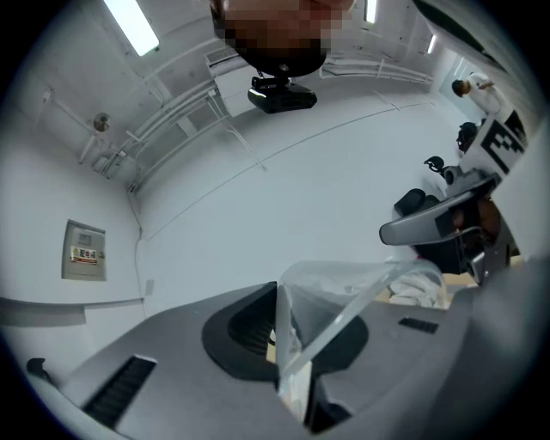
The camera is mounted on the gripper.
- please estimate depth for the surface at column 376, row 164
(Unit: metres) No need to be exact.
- approximately 1.05 metres
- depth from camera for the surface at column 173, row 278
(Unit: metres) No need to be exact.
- approximately 1.01 metres
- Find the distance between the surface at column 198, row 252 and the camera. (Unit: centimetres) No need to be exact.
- approximately 106 centimetres
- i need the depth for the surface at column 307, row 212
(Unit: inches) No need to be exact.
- approximately 41 inches
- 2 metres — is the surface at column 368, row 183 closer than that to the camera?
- yes
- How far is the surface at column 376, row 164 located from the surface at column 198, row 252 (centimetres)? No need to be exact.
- approximately 191 centimetres
